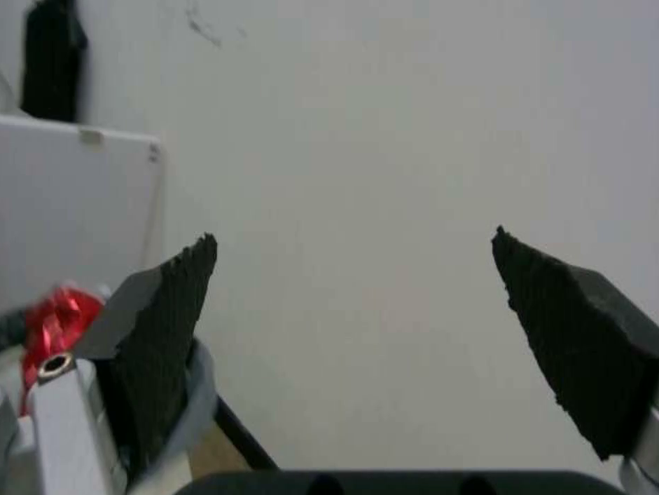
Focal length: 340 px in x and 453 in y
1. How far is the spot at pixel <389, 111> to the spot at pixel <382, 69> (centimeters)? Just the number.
5.6
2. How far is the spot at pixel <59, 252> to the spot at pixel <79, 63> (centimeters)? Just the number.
50.0
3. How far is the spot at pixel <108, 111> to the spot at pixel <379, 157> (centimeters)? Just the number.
84.9
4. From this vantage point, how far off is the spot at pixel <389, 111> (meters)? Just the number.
0.597
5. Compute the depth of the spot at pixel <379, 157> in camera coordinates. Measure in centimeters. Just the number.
61.2
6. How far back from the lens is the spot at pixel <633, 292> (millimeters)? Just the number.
455
